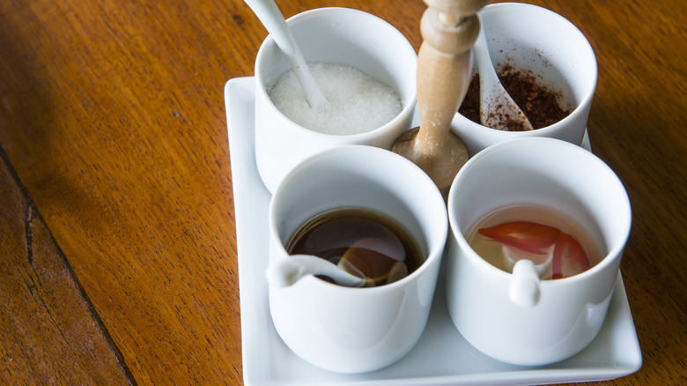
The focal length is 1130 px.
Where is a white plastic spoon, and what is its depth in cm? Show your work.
Position in the image: (494, 92)
Edge pixels: (478, 15), (506, 127)
Apparent size = √((506 − 478)² + (127 − 15)²) = 115 px
True size ≈ 4.7 cm
Distance = focal length × true size / apparent size = 1130 × 4.7 / 115 = 46.2 cm
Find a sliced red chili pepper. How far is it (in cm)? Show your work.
Position in the image: (523, 235)
Edge pixels: (478, 231), (557, 238)
Apparent size = √((557 − 478)² + (238 − 231)²) = 79 px
True size ≈ 3.1 cm
Distance = focal length × true size / apparent size = 1130 × 3.1 / 79 = 44.3 cm
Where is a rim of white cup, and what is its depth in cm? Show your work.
Position in the image: (542, 142)
Edge pixels: (449, 196), (631, 216)
Apparent size = √((631 − 449)² + (216 − 196)²) = 183 px
True size ≈ 6.4 cm
Distance = focal length × true size / apparent size = 1130 × 6.4 / 183 = 39.5 cm
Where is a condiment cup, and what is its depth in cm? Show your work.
Position in the image: (354, 309)
Edge pixels: (345, 371), (366, 147)
Apparent size = √((366 − 345)² + (371 − 147)²) = 225 px
True size ≈ 8.2 cm
Distance = focal length × true size / apparent size = 1130 × 8.2 / 225 = 41.2 cm
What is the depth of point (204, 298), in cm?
46.2
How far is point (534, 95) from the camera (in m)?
0.477
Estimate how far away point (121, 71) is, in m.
0.521
